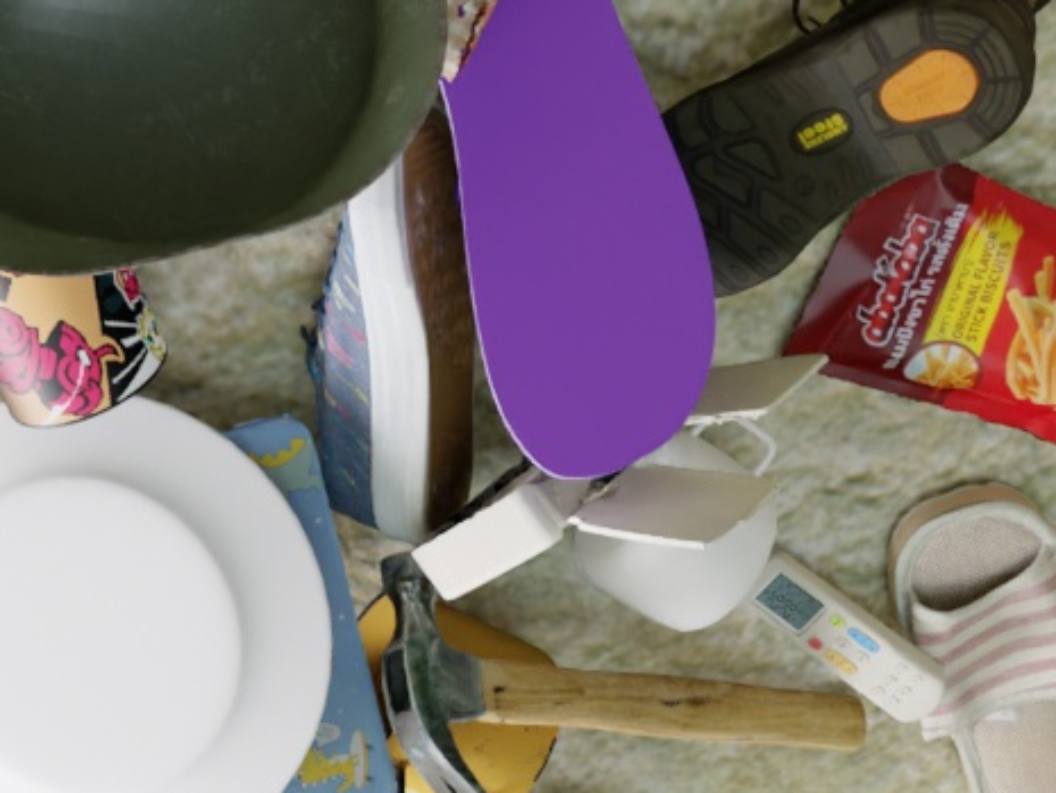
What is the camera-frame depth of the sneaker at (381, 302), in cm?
102.2
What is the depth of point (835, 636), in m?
1.136
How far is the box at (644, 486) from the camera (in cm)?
98.7
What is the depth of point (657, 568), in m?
1.041
